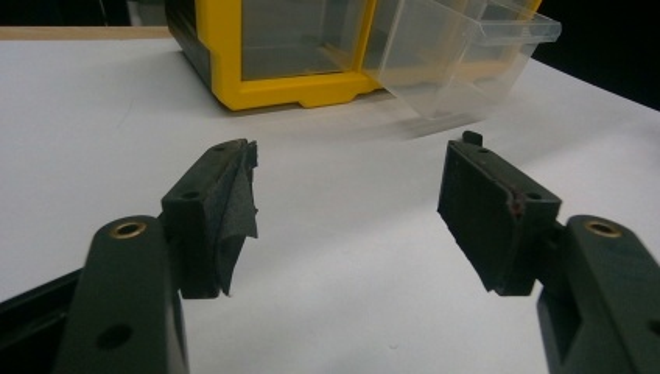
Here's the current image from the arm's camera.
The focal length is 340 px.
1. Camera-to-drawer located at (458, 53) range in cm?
23.8
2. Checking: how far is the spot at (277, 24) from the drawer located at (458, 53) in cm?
14.0
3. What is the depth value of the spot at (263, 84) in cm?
27.2
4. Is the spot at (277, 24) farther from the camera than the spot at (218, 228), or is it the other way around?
spot at (277, 24)
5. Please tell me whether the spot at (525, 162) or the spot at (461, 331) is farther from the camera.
spot at (525, 162)
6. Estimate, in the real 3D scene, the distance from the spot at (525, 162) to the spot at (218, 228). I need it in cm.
30.1
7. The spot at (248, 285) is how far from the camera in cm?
16.3
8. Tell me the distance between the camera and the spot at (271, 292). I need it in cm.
16.3
